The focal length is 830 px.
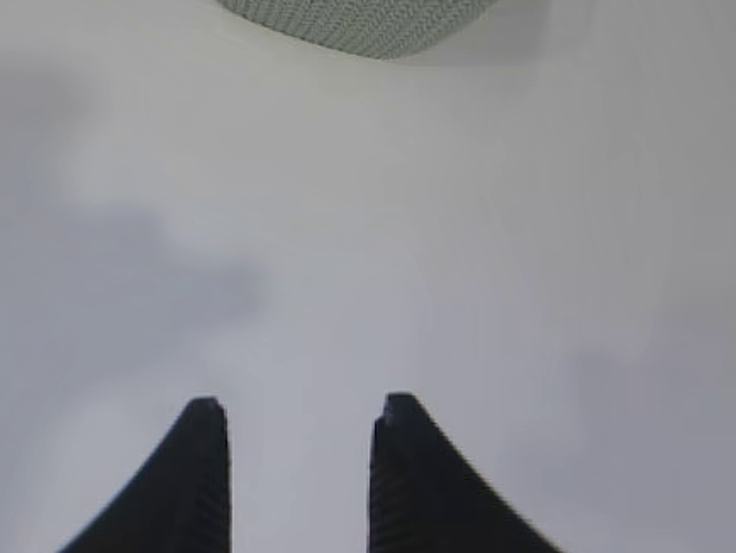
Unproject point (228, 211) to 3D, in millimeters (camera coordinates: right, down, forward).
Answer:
(-62, -29, 367)

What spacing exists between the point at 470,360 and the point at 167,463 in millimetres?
301

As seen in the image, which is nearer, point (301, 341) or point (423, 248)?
point (301, 341)

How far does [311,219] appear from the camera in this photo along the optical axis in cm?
37.9

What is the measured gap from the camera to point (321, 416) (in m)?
0.357

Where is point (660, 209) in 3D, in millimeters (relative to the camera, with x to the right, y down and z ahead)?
(151, -35, 447)

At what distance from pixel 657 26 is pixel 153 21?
282 millimetres

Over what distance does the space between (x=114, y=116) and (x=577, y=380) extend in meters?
0.246

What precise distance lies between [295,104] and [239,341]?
0.387 feet

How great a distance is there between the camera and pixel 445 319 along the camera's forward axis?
1.275 feet

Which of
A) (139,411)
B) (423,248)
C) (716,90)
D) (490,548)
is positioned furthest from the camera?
(716,90)

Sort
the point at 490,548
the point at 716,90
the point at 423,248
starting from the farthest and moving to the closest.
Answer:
the point at 716,90
the point at 423,248
the point at 490,548

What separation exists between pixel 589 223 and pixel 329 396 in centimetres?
16.5

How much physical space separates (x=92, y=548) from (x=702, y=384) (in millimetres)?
397

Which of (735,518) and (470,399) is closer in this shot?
(470,399)

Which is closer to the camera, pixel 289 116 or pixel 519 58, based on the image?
pixel 289 116

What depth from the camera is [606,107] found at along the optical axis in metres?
0.453

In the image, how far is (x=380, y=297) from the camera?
0.380m

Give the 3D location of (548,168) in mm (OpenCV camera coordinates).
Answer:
(91, -55, 430)

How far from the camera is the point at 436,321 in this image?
38.7cm

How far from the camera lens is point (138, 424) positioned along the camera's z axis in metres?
0.331

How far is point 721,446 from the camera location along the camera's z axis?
1.379 feet

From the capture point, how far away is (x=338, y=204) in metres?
0.385
